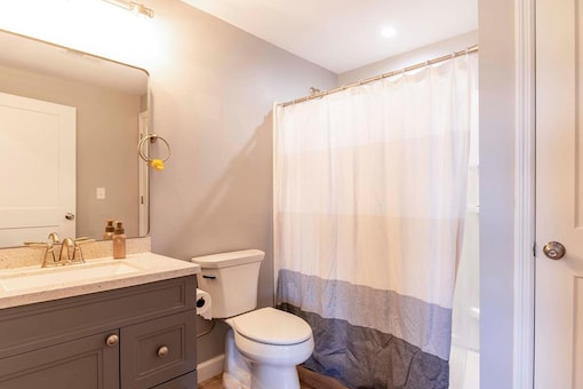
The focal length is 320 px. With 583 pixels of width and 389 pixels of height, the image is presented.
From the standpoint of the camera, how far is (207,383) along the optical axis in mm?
2058

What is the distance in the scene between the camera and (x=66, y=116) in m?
1.67

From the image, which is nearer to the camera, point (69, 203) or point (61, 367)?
point (61, 367)

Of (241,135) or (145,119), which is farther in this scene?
(241,135)

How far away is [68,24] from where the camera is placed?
5.48ft

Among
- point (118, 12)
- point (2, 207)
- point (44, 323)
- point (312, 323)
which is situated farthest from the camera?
point (312, 323)

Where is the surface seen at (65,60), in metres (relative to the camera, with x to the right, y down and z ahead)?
(-1.06, -0.64, 1.66)

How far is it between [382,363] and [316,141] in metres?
1.41

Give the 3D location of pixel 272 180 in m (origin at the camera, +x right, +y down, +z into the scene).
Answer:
(-0.13, -0.11, 2.48)

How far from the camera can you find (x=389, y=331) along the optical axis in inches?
68.9

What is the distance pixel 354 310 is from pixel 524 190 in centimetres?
114

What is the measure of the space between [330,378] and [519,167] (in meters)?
1.67

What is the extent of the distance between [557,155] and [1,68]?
2315 mm

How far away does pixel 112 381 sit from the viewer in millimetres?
1240

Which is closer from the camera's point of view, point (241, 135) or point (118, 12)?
point (118, 12)

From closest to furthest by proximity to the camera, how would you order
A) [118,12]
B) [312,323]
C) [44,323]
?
[44,323], [118,12], [312,323]

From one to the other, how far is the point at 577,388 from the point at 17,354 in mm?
1952

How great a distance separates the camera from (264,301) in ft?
7.88

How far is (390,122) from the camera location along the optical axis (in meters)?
1.76

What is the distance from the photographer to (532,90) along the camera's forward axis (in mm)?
1227

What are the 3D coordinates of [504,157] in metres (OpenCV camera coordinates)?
(0.90, -0.16, 1.29)

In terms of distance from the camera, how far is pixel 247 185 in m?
2.33

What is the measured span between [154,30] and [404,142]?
153cm
